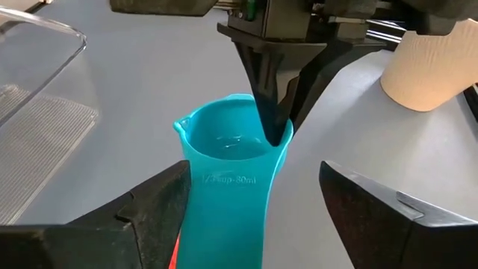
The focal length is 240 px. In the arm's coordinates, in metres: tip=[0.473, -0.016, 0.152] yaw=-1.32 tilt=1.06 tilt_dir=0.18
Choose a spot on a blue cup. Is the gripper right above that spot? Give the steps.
Blue cup: at (249, 168)
Going straight down, the gripper lands at: (259, 183)
Error right in the image ≈ -0.005 m
Error up in the image ≈ 0.008 m
Image right, in the arm's axes = (cos(yaw), sin(yaw)) = (cos(-1.32), sin(-1.32)) = (0.248, -0.969)
Image up, in the arm's axes = (-sin(yaw), cos(yaw)) = (0.969, 0.248)
Move = error right × image right + error up × image up = -0.005 × (0.248, -0.969) + 0.008 × (0.969, 0.248) = (0.007, 0.007) m
Target = tip + move = (0.473, -0.016) + (0.007, 0.007) = (0.480, -0.009) m
Distance to move = √(0.007² + 0.007²) = 0.010 m
Lined up (within 0.02 m)? 0.010 < 0.02, so yes
